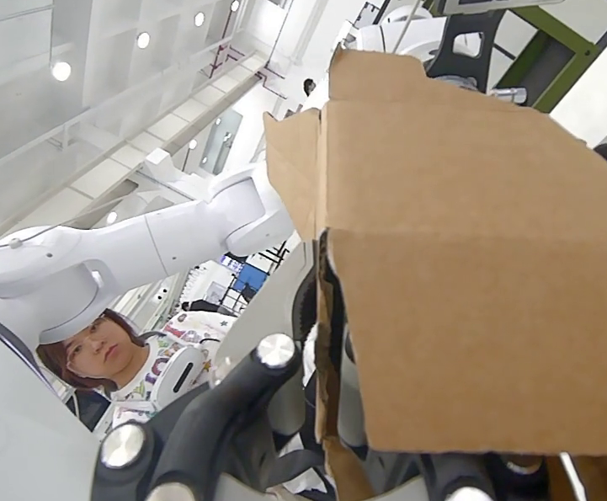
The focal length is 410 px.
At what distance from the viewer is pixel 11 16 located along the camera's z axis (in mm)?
3713

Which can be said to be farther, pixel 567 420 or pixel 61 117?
pixel 61 117

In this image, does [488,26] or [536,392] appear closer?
[536,392]

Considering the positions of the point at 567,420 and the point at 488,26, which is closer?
the point at 567,420

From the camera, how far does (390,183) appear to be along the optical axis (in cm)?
8.3

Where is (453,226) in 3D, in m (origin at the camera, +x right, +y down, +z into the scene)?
(0.028, -0.005, 0.072)

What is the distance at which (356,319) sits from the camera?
6.5cm

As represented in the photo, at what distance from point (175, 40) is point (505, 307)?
6.124m

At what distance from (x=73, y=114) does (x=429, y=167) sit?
18.034 feet

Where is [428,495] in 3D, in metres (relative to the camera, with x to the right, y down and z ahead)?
(0.019, 0.037, 0.058)

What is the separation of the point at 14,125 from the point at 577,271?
5335 millimetres

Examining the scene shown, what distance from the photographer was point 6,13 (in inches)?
144.65

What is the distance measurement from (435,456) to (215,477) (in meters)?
0.035

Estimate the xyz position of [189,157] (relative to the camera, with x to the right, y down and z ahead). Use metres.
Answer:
(-1.590, -1.332, 5.727)

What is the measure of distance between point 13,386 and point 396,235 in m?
0.444

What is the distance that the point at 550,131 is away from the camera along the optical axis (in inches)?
4.20

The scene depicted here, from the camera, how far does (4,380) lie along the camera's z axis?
382 millimetres

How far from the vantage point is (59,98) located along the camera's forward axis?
448.9cm

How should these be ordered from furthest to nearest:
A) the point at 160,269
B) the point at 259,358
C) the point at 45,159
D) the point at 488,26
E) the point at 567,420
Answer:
the point at 45,159 > the point at 160,269 > the point at 488,26 > the point at 259,358 > the point at 567,420

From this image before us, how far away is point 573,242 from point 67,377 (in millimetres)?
1039

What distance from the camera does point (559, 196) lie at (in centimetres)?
7.9

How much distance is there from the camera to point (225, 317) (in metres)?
1.040

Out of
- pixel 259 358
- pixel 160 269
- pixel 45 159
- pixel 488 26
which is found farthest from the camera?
pixel 45 159
